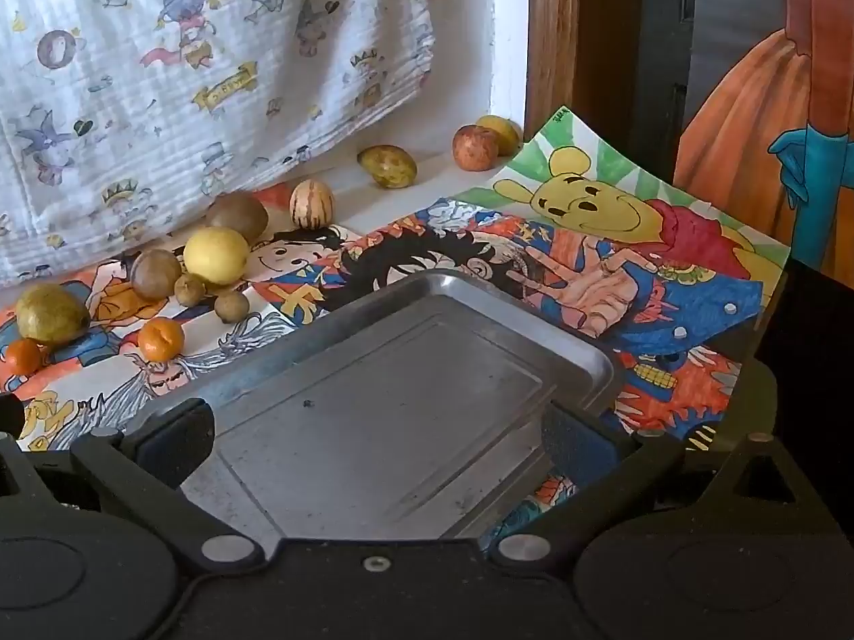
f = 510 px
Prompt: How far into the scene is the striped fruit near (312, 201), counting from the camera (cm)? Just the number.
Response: 52.9

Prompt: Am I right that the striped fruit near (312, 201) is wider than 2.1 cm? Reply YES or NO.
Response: YES.

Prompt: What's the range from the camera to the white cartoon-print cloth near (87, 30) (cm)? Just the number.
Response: 34.5

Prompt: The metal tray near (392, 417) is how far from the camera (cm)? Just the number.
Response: 32.6

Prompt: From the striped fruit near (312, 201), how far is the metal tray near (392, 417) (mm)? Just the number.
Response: 279

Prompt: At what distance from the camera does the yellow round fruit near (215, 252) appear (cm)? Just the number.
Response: 43.9

